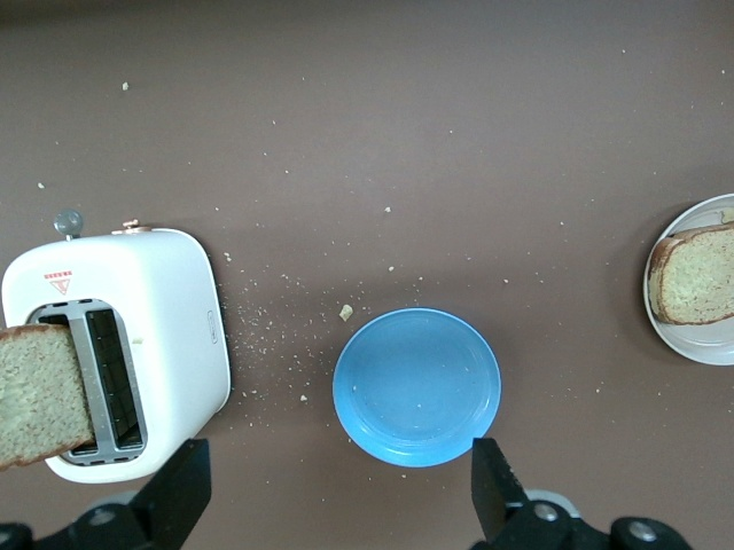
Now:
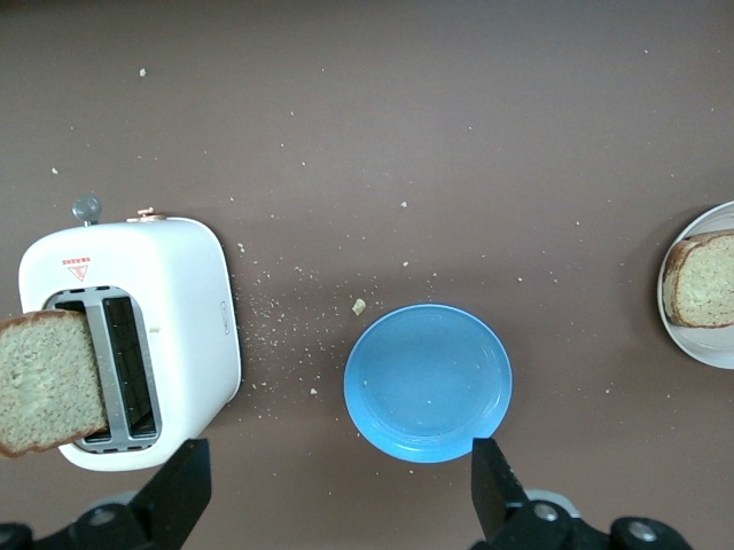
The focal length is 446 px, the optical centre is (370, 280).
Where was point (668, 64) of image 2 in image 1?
[645, 63]
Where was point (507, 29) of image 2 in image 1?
[485, 33]
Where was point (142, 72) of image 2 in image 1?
[125, 86]
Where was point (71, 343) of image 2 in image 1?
[55, 356]
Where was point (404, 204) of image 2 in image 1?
[387, 209]
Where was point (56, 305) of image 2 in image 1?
[40, 319]
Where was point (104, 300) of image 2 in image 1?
[88, 313]
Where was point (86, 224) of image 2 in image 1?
[68, 238]
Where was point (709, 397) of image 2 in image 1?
[700, 393]
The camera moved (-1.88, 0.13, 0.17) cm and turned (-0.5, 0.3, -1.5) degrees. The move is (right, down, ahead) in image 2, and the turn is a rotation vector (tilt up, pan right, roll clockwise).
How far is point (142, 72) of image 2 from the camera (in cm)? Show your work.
Match in image 1: (125, 86)
Lens distortion: small
Without the rotation = (125, 86) rotated by (0.5, -0.3, 1.5) degrees = (126, 74)
Parallax in x = 126 - 142 = -16 px
Pixels from centre = 126 - 370 = -244 px
Depth = (focal length · move right - pixels from centre · move ahead) / parallax = (446 · (-1.88) - (-244) · 0.17) / (-16) = (-838.48 - (-41.48)) / (-16) = -797 / (-16) = 49.8 cm
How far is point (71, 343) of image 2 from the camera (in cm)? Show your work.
Match in image 1: (55, 356)
Lens distortion: small
Without the rotation = (55, 356) rotated by (0.5, -0.3, 1.5) degrees = (50, 344)
Parallax in x = 50 - 71 = -21 px
Pixels from centre = 50 - 370 = -320 px
Depth = (focal length · move right - pixels from centre · move ahead) / parallax = (446 · (-1.88) - (-320) · 0.17) / (-21) = (-838.48 - (-54.4)) / (-21) = -784.08 / (-21) = 37.3 cm
